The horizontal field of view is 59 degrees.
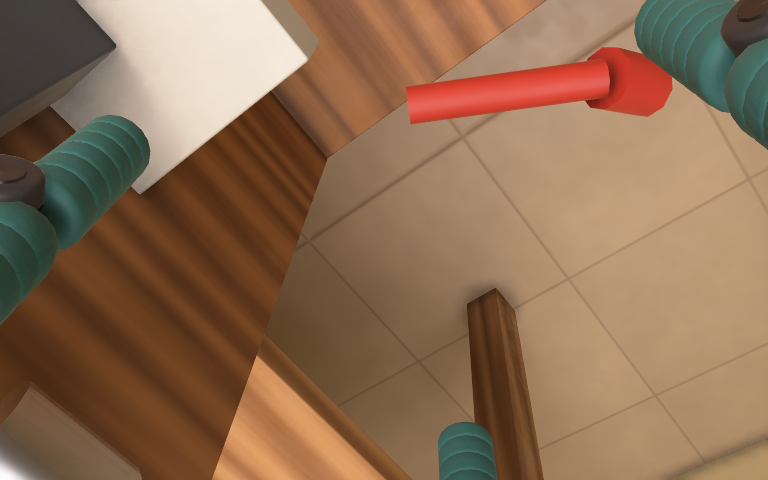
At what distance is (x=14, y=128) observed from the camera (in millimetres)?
365

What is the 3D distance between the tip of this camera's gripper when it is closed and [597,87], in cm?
14.6

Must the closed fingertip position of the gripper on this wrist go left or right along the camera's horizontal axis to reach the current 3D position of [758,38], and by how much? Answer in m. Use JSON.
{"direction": "right", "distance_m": 0.047}

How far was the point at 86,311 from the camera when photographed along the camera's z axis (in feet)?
1.11

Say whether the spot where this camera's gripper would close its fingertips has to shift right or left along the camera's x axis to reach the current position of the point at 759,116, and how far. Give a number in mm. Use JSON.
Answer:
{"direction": "right", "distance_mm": 43}

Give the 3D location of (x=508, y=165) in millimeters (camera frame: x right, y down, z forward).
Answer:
(222, -133, 1216)

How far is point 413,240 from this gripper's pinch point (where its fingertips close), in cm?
113.8

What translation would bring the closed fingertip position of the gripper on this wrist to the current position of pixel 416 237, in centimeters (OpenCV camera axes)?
(5.5, -0.2, 113.3)

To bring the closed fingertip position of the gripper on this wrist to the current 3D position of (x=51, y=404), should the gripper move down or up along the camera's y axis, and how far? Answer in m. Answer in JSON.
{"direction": "down", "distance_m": 0.058}

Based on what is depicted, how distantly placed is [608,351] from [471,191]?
464 mm

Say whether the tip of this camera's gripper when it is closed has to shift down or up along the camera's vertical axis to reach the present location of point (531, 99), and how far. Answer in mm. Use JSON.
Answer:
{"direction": "up", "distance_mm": 54}

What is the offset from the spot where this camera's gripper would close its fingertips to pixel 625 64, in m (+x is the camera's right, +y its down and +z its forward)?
(0.089, -0.067, 0.105)

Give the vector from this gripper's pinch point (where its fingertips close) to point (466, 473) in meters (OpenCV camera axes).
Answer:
(0.015, 0.065, 0.013)

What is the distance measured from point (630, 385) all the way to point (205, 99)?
128.0 cm

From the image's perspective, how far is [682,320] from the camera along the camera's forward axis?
1.35m

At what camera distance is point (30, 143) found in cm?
36.9

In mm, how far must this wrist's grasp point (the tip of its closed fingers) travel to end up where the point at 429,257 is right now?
1156

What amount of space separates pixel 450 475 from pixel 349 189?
3.585 feet

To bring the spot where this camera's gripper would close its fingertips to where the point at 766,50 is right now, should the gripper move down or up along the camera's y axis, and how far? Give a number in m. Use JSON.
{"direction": "up", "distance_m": 0.023}

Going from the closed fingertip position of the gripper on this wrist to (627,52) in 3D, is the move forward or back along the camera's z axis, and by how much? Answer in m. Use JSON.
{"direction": "forward", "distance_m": 0.109}
